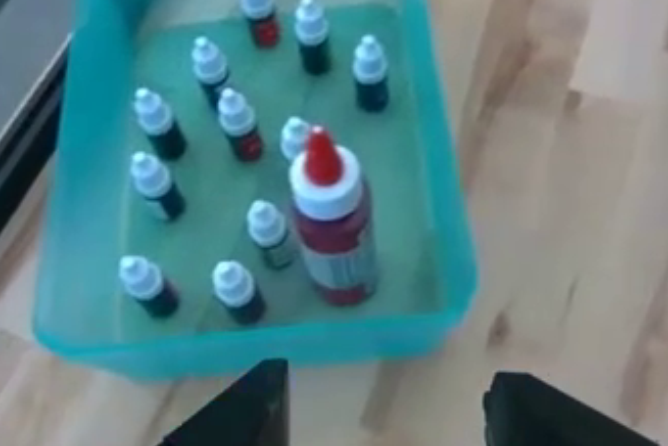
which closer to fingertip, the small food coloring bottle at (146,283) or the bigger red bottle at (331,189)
bigger red bottle

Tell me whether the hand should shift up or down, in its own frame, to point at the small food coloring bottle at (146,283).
down

